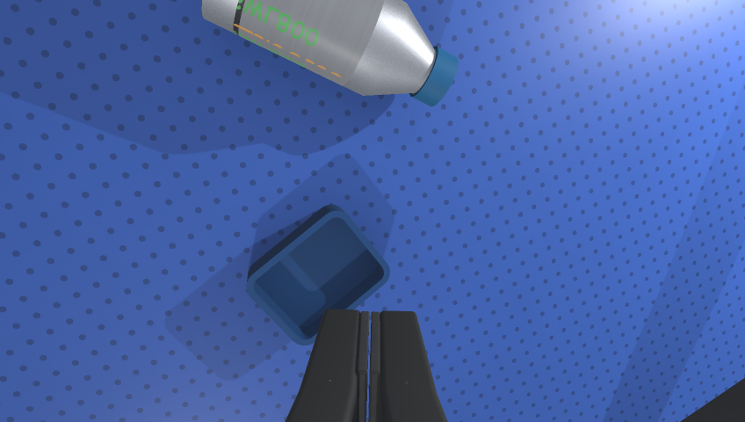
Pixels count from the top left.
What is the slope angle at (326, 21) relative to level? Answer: about 15°
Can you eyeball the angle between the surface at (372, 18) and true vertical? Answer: about 81°
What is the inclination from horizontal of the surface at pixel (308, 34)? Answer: about 35°
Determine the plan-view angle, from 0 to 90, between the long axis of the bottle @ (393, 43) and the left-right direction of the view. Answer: about 24°
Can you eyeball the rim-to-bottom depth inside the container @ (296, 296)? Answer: about 1.7 centimetres
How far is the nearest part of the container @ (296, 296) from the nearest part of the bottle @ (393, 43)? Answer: about 6.7 centimetres
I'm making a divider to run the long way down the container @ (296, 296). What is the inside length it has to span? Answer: about 6.6 centimetres
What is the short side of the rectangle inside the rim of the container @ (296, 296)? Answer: about 5.0 centimetres
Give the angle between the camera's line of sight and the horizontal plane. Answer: about 72°
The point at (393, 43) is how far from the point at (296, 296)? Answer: about 16.0 centimetres
